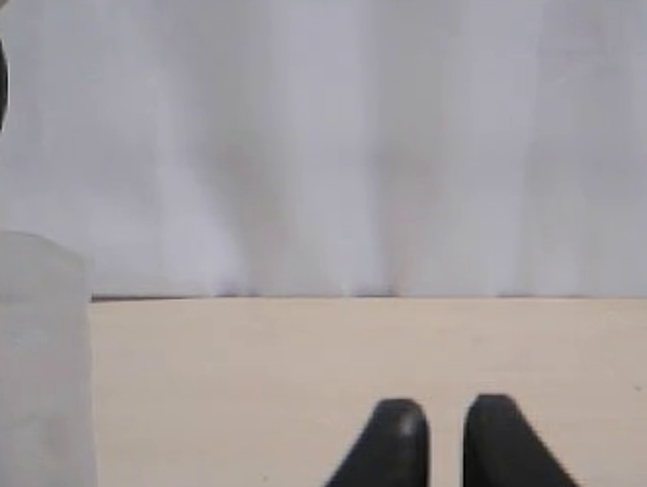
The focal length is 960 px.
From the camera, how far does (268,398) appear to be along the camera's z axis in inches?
23.74

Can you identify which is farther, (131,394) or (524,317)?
(524,317)

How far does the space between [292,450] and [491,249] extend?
254 mm

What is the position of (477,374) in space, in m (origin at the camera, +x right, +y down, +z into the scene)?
(0.101, 0.086, 0.627)

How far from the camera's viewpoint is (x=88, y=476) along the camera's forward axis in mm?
374

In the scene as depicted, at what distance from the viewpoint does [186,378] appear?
0.629 m

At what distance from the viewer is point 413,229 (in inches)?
28.34

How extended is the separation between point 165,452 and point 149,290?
217 millimetres

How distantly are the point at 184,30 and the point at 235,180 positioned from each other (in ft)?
0.370

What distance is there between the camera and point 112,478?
0.528 m

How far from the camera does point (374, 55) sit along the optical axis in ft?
2.181

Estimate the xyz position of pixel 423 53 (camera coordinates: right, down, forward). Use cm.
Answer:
(6.9, -13.1, 66.2)

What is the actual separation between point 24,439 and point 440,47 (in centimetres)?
42.1

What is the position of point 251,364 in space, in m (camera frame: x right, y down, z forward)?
(-0.047, 0.080, 0.644)

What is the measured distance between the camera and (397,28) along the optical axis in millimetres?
655

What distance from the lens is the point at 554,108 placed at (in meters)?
0.672

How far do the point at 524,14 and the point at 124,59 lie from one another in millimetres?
274

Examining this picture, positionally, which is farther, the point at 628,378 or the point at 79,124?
the point at 79,124

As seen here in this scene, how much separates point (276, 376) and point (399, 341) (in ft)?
0.317

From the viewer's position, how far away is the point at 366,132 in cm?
68.9

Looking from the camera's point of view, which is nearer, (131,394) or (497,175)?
(131,394)
